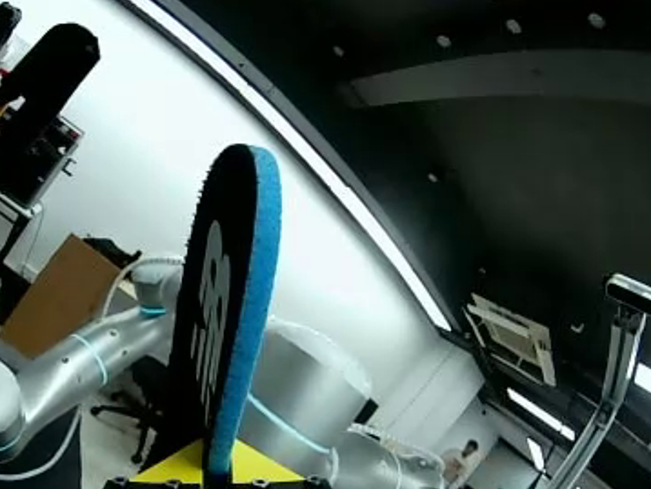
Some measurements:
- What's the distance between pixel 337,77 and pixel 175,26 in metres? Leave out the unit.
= 1.36
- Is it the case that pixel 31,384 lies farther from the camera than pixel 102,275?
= Nope.
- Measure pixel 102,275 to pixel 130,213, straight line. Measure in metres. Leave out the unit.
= 0.88
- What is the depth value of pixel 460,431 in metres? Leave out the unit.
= 5.10
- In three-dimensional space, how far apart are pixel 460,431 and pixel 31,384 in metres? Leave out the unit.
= 5.96
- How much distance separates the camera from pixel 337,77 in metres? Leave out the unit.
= 3.06
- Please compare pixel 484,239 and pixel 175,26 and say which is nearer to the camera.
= pixel 175,26
